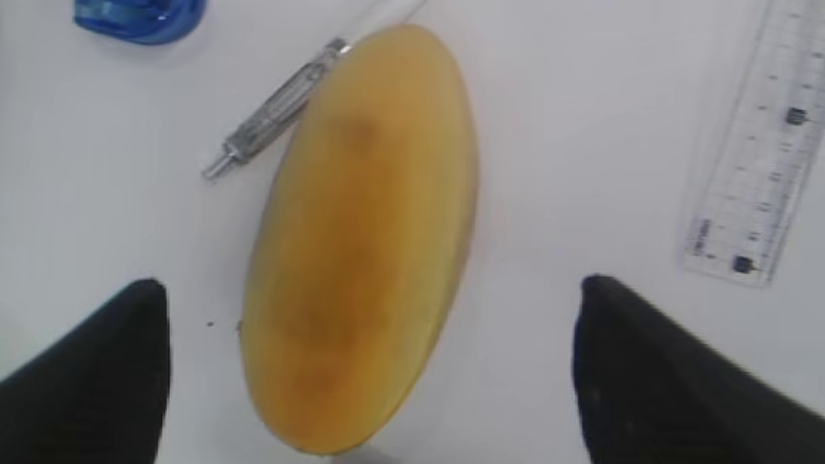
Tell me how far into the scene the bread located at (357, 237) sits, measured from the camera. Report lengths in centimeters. 18.2 cm
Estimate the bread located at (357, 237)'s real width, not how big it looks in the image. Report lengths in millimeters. 57 mm
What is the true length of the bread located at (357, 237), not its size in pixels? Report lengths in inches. 4.6 in
